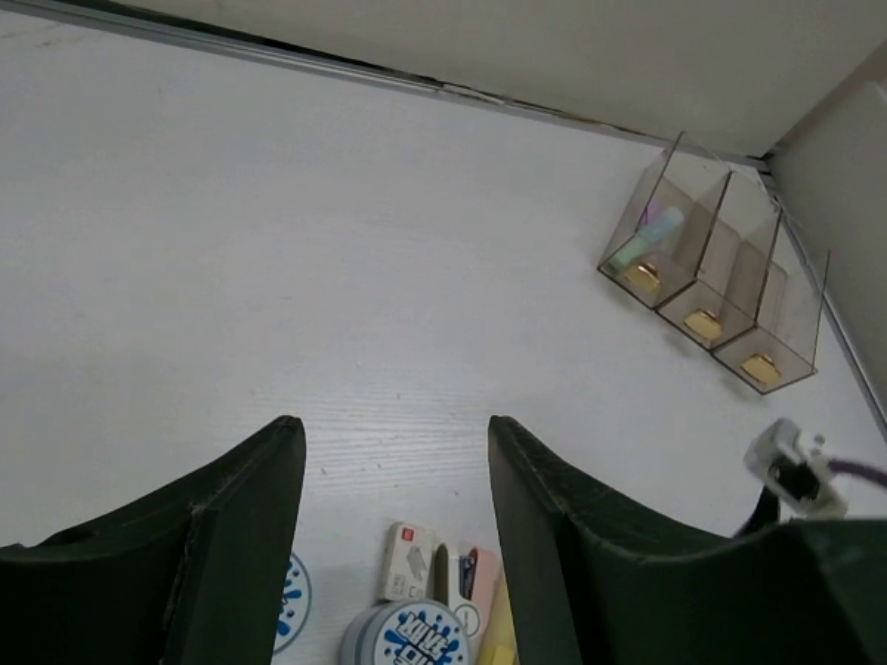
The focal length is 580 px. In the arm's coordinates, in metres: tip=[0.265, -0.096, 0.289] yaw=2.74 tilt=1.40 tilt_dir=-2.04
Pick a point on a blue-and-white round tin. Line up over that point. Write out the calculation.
Blue-and-white round tin: at (405, 649)
Going straight down, the gripper lands at: (265, 577)
Offset right in the image ≈ 0.076 m
Offset up in the image ≈ -0.044 m
Image right, in the arm's axes = (cos(yaw), sin(yaw)) = (cos(2.74), sin(2.74)) = (-0.920, 0.391)
Image up, in the arm's axes = (-sin(yaw), cos(yaw)) = (-0.391, -0.920)
Move = offset right × image right + offset up × image up = 0.076 × (-0.920, 0.391) + (-0.044) × (-0.391, -0.920) = (-0.053, 0.070) m
New position = tip + move = (0.265, -0.096) + (-0.053, 0.070) = (0.212, -0.026) m
Length of the move = √((-0.053)² + 0.070²) = 0.088 m
Lined up already (within 0.02 m)? 0.088 ≥ 0.02, so no
